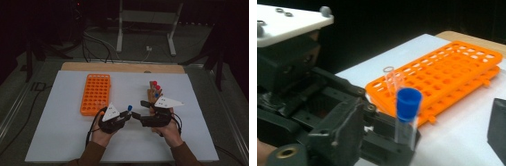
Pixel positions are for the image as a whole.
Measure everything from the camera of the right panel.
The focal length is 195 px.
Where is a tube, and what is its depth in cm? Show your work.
Pixel: (405, 128)
Edge pixels: (396, 118), (417, 119)
Size in pixels = √((417 - 396)² + (119 - 118)²) = 21 px
Real size ≈ 1.3 cm
Distance from the camera = focal length × real size / size in pixels = 195 × 1.3 / 21 = 12.1 cm
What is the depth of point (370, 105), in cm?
16.6
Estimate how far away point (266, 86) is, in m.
0.13
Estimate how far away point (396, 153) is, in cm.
13.2
